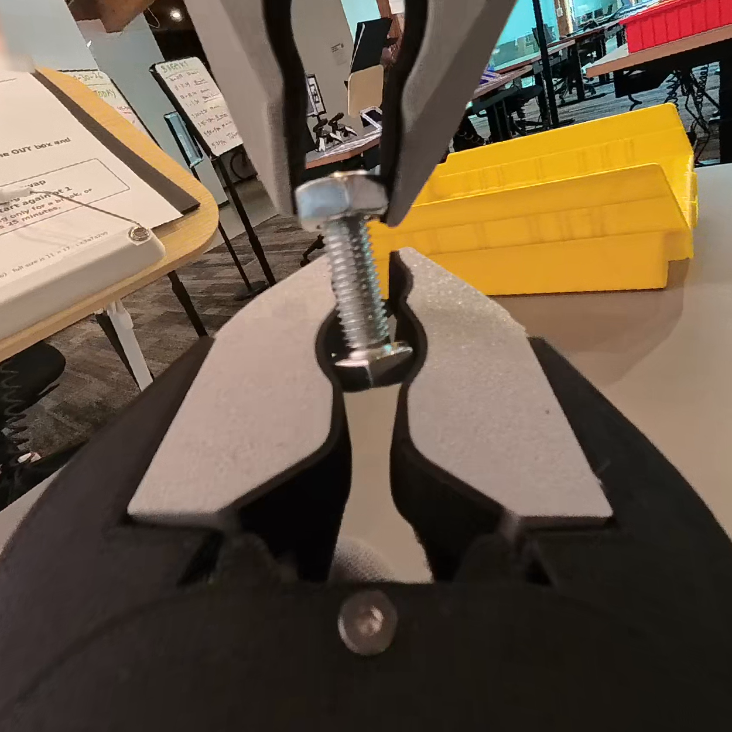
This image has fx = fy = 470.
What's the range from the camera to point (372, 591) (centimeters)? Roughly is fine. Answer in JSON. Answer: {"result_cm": 6}
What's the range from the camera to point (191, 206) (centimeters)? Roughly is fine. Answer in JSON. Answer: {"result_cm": 32}
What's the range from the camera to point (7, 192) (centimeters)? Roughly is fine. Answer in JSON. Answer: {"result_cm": 28}
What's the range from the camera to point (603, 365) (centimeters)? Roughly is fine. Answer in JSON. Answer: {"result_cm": 31}
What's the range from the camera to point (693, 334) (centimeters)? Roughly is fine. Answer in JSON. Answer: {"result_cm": 31}
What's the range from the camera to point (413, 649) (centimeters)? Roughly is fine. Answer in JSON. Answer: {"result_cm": 5}
